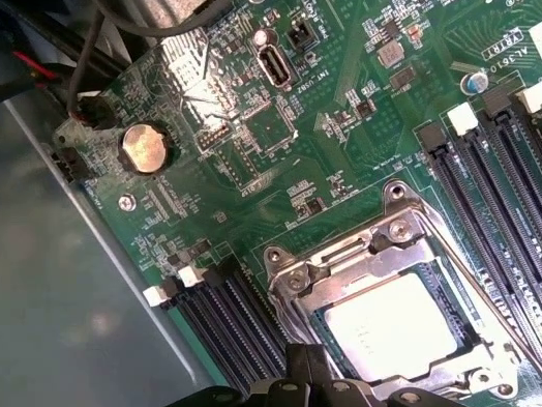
Is the cpu more than 90 mm wide, edge to edge? True or false? False.
Estimate the distance from the camera to the cpu. Reply in plain English. Somewhere near 161 mm.
Find the depth of the green motherboard. Reply in plain English. I'd say 160 mm.
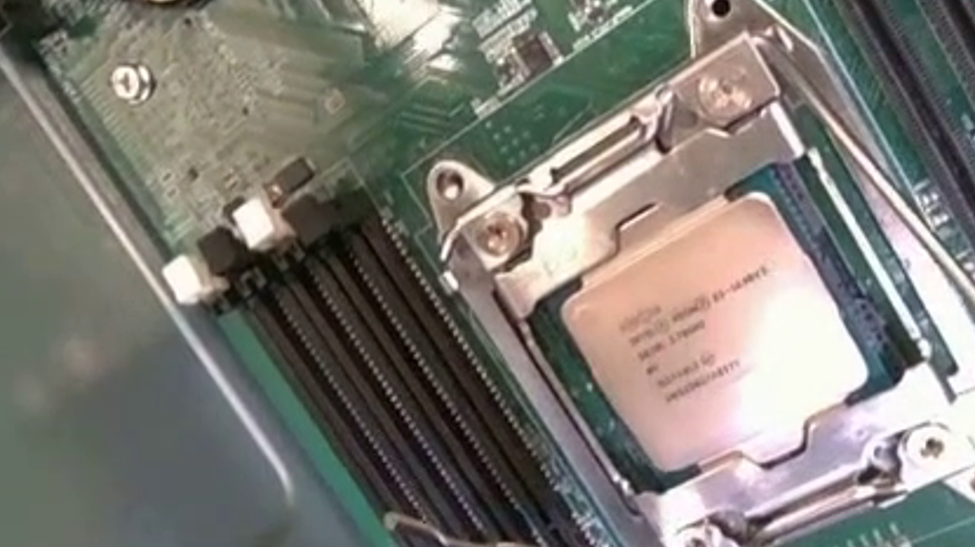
Estimate the distance from the camera to the cpu. Reply in plain English. Somewhere near 162 mm.
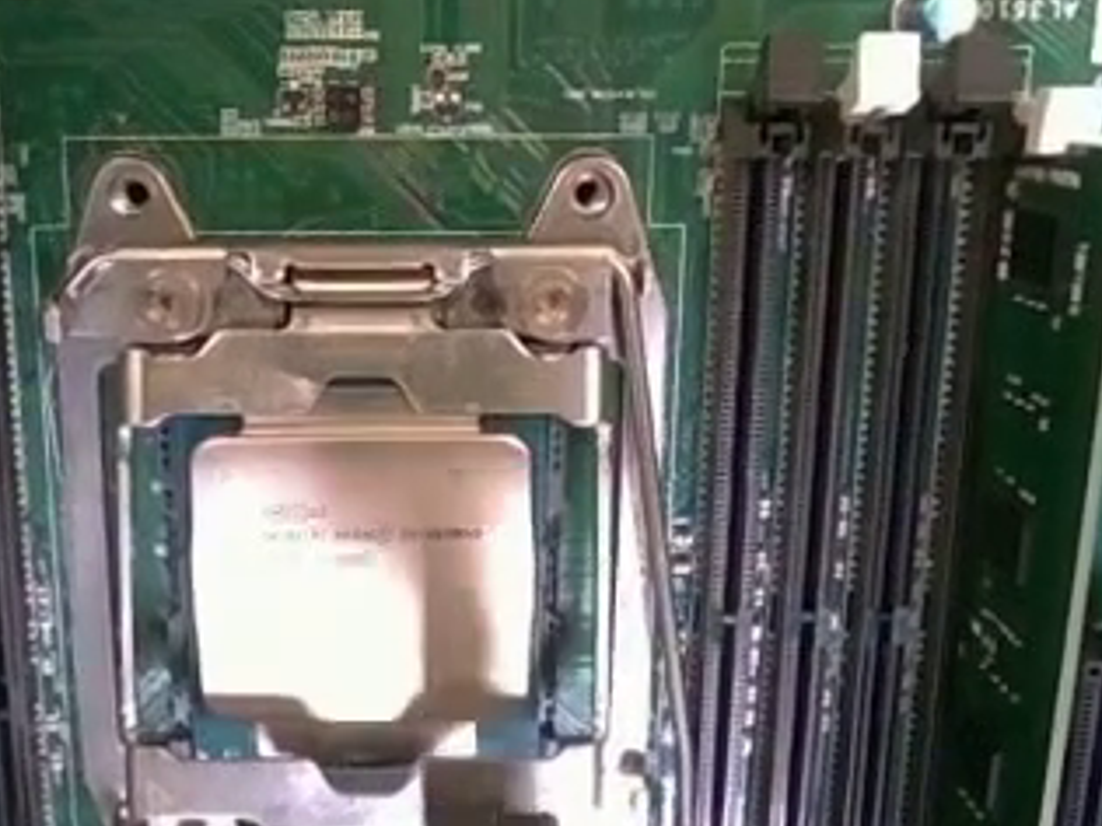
Estimate the distance from the camera to the cpu. Reply in plain English. Somewhere near 173 mm.
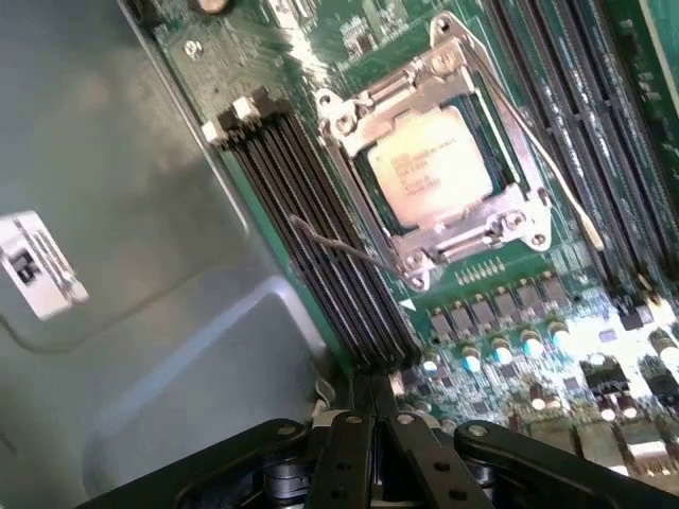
Estimate the distance from the camera to the cpu. Reply in plain English. Somewhere near 174 mm.
